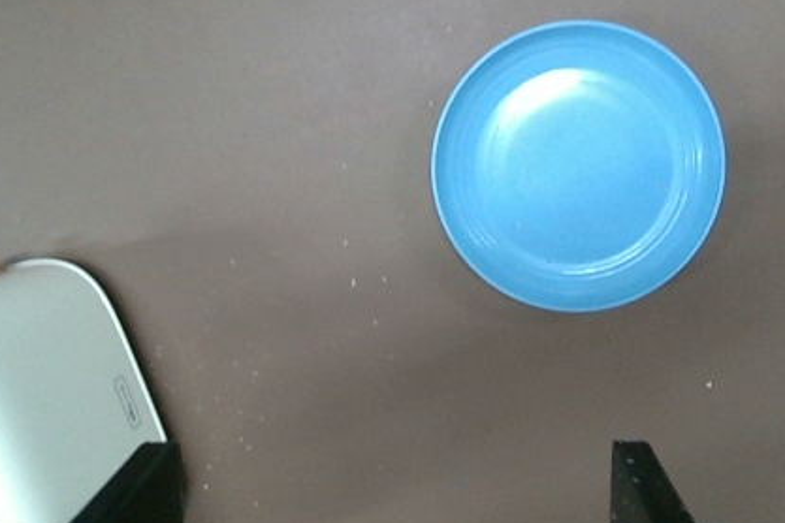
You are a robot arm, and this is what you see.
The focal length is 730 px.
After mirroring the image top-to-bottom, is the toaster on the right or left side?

left

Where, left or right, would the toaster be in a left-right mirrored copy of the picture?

right

